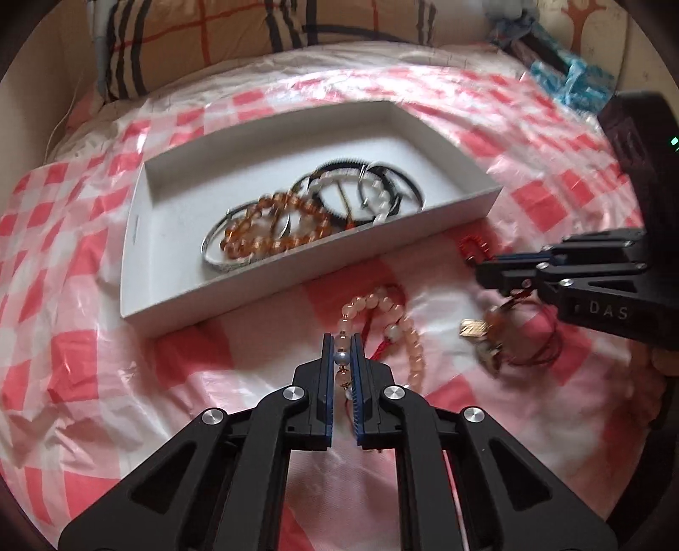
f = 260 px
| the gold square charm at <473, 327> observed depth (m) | 0.145 |
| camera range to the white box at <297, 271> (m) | 0.151 |
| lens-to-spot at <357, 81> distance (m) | 0.402 |
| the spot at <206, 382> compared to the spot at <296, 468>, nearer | spot at <296, 468> |
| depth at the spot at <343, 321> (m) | 0.146 |
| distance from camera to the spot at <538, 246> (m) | 0.187 |
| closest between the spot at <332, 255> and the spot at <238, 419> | spot at <238, 419> |
